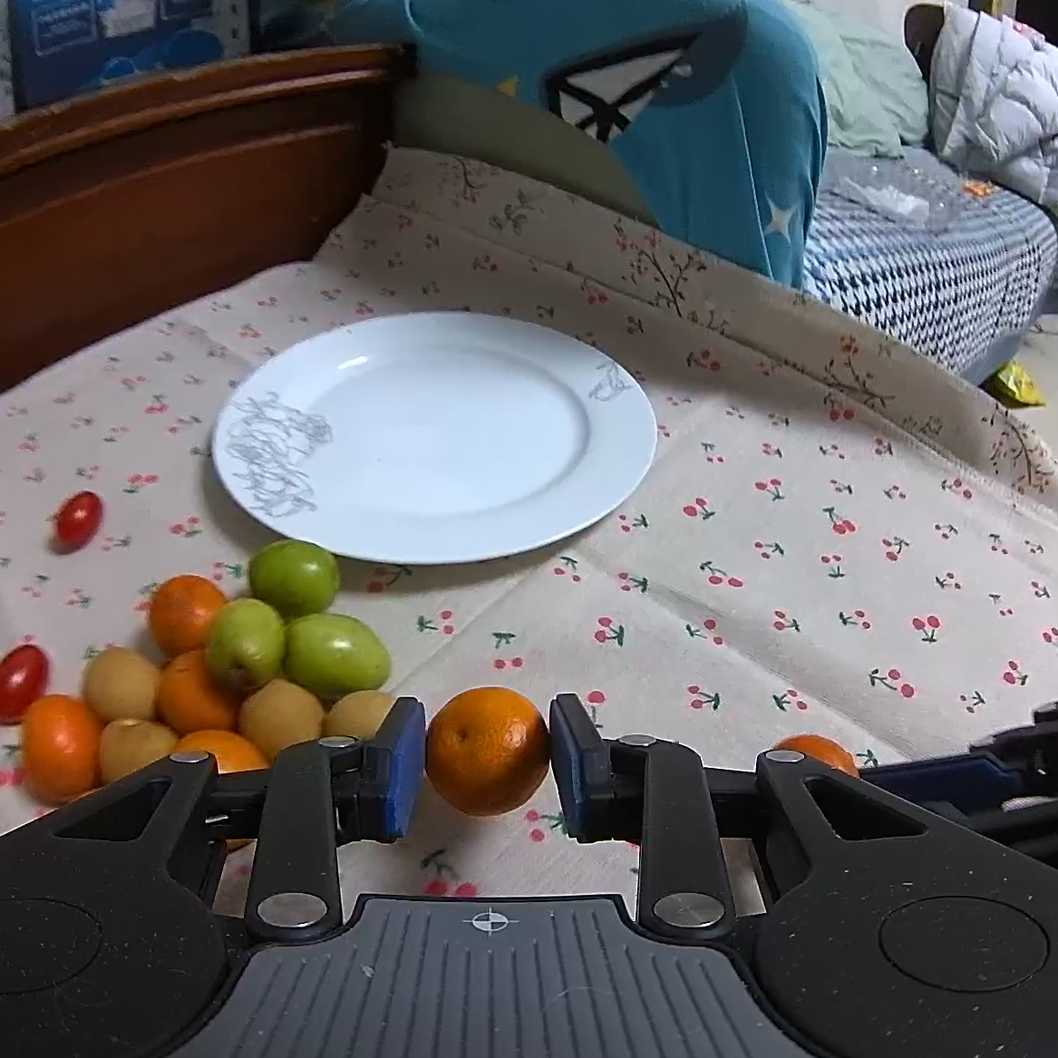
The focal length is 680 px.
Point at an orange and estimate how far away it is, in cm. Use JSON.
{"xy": [489, 762], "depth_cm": 13.8}
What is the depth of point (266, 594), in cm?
22.0
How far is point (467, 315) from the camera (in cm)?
38.2
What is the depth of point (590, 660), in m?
0.226
